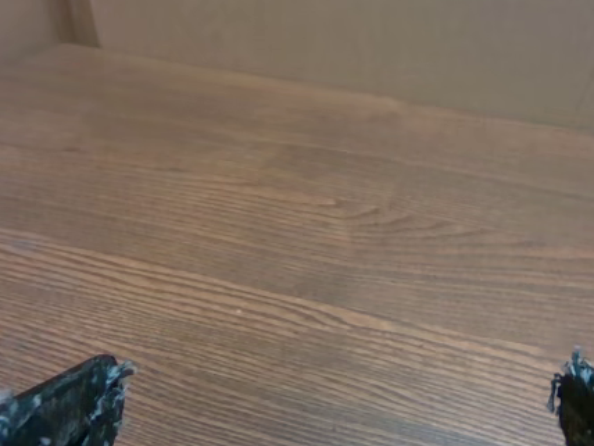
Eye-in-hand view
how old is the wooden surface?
can't tell from the photo
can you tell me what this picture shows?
it's a close view of a bare brown wood-grain surface with a plain beige upright surface behind it, and the dark, scuffed tips of a gripper poking in at the bottom corners.
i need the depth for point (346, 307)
309 millimeters
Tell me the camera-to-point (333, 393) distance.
259 millimeters
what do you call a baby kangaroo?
a joey
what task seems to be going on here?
no clear task, the gripper's just over an empty surface
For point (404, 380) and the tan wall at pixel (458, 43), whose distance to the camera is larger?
the tan wall at pixel (458, 43)
